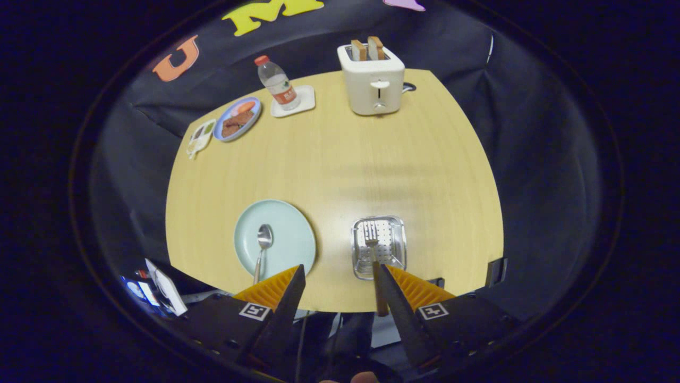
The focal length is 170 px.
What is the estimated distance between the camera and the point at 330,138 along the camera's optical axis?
0.383m

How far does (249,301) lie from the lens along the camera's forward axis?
0.228 ft

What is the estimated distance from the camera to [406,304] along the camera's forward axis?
73 millimetres

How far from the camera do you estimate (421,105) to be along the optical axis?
38.3cm

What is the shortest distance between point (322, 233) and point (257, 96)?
2.034 feet

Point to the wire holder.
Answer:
(379, 247)

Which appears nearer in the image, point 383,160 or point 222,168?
point 383,160

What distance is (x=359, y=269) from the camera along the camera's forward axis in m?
0.294

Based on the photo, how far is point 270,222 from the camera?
33.8 cm

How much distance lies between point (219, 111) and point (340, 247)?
30.96 inches

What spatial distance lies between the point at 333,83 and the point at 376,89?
0.265 meters

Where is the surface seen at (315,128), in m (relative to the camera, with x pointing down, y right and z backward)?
(-0.191, -0.075, -0.398)

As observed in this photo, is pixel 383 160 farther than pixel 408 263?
Yes

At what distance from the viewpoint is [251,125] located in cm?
42.4

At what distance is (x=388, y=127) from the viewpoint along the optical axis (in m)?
0.374

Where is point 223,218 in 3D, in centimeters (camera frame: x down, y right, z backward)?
(7.0, -31.9, -36.2)

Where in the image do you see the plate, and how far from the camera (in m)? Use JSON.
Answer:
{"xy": [275, 239], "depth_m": 0.329}

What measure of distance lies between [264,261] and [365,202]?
26.1 cm

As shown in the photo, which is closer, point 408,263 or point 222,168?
point 408,263
